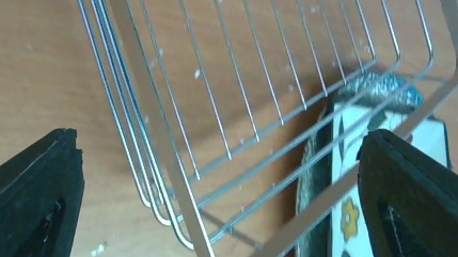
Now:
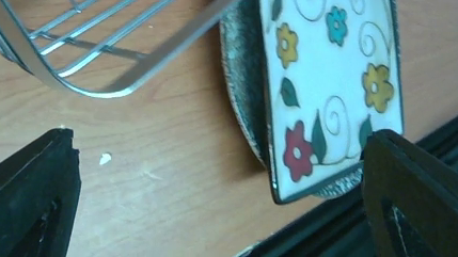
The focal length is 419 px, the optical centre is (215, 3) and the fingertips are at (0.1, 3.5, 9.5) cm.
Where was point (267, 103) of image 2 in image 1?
out of view
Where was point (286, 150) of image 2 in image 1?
out of view
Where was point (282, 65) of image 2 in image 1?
[343, 239]
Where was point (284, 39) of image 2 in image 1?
[347, 214]
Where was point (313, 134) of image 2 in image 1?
out of view
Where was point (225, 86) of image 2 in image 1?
[291, 248]
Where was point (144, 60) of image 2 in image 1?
[259, 251]
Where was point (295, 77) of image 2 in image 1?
[353, 251]
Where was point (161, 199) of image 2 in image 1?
out of view
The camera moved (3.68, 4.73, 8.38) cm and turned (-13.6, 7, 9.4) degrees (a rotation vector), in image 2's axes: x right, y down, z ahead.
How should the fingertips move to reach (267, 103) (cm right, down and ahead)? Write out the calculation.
In image 1: out of view, so can't triangulate
Depth by eye ≈ 28.8 cm
Right of the camera = (x − centre x) × depth ÷ focal length = (267 − 215) × 28.8 ÷ 419 = 3.6 cm
Down from the camera = (y − centre y) × depth ÷ focal length = (103 − 3) × 28.8 ÷ 419 = 6.9 cm
From the fingertips = (right, down, depth) − fingertips = (3.6, 6.9, 28.8) − (0.1, 3.5, 9.5) = (3.5, 3.4, 19.3) cm
Is that point where the fingertips would close? no
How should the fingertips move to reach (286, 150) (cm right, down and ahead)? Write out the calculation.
In image 1: out of view, so can't triangulate
Depth by eye ≈ 30.5 cm
Right of the camera = (x − centre x) × depth ÷ focal length = (286 − 215) × 30.5 ÷ 419 = 5.2 cm
Down from the camera = (y − centre y) × depth ÷ focal length = (150 − 3) × 30.5 ÷ 419 = 10.7 cm
From the fingertips = (right, down, depth) − fingertips = (5.2, 10.7, 30.5) − (0.1, 3.5, 9.5) = (5.1, 7.2, 21.0) cm
Is that point where the fingertips would close? no
